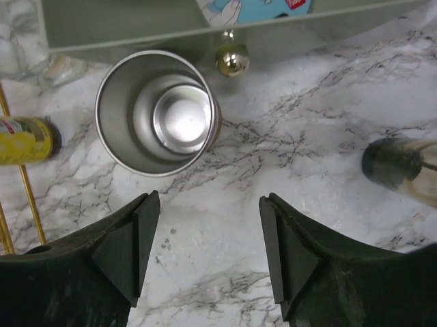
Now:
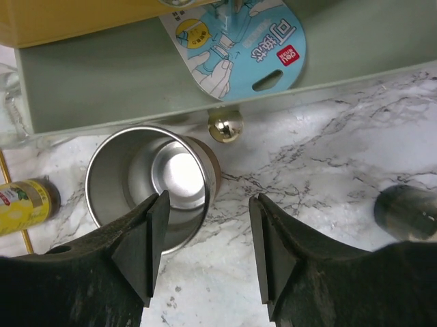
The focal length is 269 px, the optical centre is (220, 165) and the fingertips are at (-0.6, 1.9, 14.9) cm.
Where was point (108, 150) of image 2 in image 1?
[118, 77]
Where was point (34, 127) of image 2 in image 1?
[48, 40]
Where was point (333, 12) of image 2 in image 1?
out of view
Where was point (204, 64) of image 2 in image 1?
[214, 2]
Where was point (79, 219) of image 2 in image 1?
[79, 161]
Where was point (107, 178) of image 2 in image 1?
[115, 105]
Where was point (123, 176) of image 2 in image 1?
[128, 110]
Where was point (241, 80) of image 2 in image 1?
[249, 18]
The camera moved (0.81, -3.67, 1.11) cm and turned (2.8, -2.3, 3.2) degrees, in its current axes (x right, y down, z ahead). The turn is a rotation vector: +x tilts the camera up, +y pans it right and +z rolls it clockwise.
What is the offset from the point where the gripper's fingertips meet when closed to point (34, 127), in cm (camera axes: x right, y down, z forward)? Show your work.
Match in image 1: (48, 40)
Lens distortion: small
Without the rotation = (48, 40) rotated by (-2.8, 2.3, -3.2) degrees = (60, 67)
Disparity in y = 67 - 127 = -60 px
Pixels from centre = 67 - 165 = -98 px
Depth = (focal length * move down - pixels from centre * move ahead) / disparity = (269 * (-3.67) - (-98) * 1.11) / (-60) = (-987.23 - (-108.78)) / (-60) = -878.45 / (-60) = 14.6 cm
Right of the camera ~ -10.3 cm
Down from the camera ~ -2.1 cm
From the fingertips = (right, down, depth) - fingertips = (-10.3, -2.1, 14.6) - (-0.6, 1.9, 14.9) = (-9.7, -4.0, -0.3) cm
Is that point where the fingertips would close? no
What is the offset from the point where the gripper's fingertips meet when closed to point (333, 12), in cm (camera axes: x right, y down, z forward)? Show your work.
Match in image 1: out of view, so can't triangulate
Depth ~ 16.7 cm
Right of the camera ~ 7.1 cm
Down from the camera ~ -9.7 cm
From the fingertips = (right, down, depth) - fingertips = (7.1, -9.7, 16.7) - (-0.6, 1.9, 14.9) = (7.7, -11.6, 1.8) cm
Is that point where the fingertips would close? no
